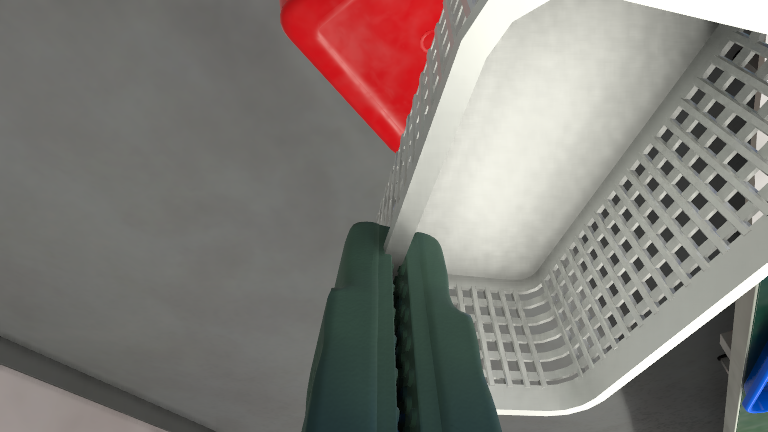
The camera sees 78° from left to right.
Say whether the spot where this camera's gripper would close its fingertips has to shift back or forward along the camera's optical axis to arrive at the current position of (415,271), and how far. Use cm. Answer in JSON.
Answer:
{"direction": "back", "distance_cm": 3.9}

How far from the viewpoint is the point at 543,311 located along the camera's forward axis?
6.292 feet

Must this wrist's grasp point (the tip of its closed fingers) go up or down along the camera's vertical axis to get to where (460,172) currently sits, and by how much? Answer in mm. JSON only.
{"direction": "up", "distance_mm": 20}

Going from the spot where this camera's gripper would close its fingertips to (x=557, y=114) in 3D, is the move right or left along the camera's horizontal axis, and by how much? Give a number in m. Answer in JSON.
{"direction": "right", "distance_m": 0.056}

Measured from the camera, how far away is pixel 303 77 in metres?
1.107

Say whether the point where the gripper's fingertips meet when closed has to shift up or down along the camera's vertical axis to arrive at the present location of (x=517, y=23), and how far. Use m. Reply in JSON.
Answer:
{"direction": "up", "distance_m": 0.058}

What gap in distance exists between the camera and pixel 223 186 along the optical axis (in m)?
1.330

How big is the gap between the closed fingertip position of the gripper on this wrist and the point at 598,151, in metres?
0.083

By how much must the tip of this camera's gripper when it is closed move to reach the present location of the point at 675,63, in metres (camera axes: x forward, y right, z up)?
(-0.001, 0.089, 0.051)

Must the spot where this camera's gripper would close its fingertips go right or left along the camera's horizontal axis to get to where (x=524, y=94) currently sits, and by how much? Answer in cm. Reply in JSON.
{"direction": "right", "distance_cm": 4.4}

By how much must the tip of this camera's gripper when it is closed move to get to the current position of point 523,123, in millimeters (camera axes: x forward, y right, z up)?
(12, 46, 35)

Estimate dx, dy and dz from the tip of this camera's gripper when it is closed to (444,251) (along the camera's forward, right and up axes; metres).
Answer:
(0.058, 0.025, -0.011)

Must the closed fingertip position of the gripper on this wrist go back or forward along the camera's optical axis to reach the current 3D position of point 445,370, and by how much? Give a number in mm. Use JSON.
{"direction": "back", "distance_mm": 66}

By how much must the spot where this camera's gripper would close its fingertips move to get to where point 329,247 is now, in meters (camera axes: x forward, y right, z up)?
(1.401, -0.179, -0.099)

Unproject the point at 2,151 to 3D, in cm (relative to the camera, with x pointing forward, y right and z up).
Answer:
(119.9, -96.7, 16.3)

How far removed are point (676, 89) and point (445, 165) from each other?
7.7 centimetres

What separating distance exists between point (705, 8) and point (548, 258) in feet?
0.486

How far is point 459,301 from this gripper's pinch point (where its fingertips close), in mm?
78

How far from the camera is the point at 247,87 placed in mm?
1116
